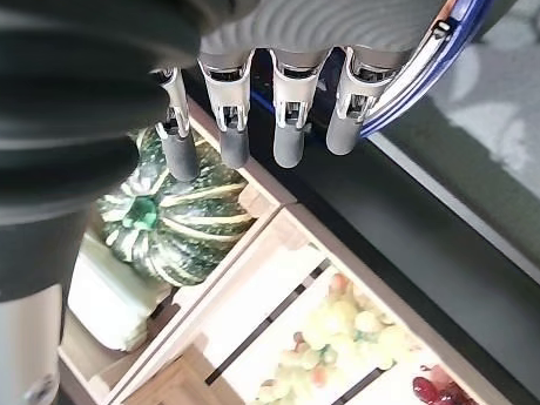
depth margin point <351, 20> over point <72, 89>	37 millimeters
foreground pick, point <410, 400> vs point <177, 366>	Point <410, 400>
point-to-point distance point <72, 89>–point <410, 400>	550 millimeters
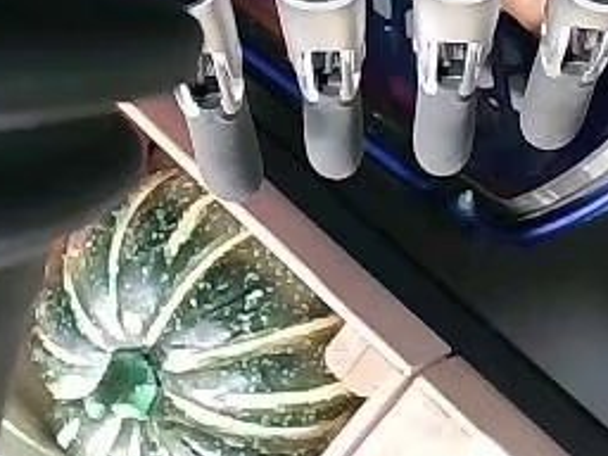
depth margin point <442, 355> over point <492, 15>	223 millimeters
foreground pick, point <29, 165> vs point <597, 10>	Point <29, 165>
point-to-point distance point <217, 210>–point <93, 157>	382 millimeters
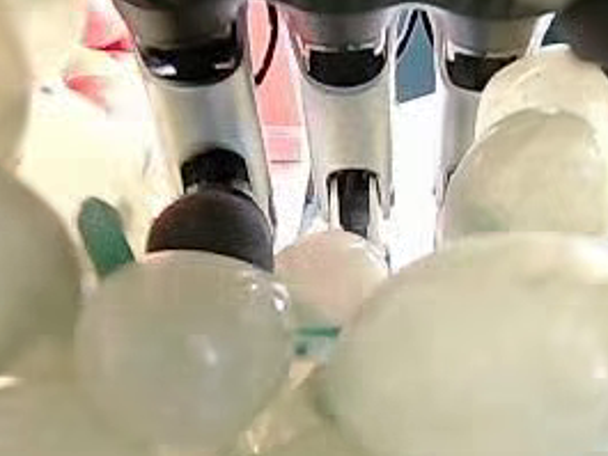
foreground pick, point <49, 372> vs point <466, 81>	Point <49, 372>
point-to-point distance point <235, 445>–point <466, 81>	81 millimeters
